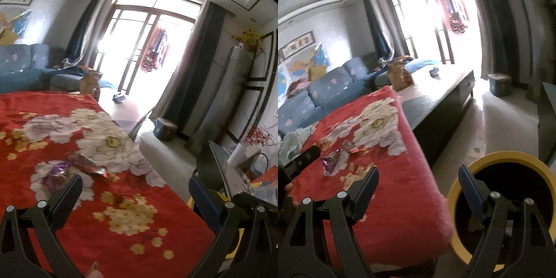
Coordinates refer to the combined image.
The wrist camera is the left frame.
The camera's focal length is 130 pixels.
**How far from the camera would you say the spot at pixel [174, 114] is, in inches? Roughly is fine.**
Its depth is about 77 inches.

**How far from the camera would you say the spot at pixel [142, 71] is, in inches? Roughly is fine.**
Its depth is about 105 inches.

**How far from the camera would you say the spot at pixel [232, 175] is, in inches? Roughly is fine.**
Its depth is about 29 inches.

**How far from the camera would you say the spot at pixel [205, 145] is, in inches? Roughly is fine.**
Its depth is about 50 inches.

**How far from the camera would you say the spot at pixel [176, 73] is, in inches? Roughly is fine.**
Its depth is about 68 inches.

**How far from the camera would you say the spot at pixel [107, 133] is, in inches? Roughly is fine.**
Its depth is about 14 inches.

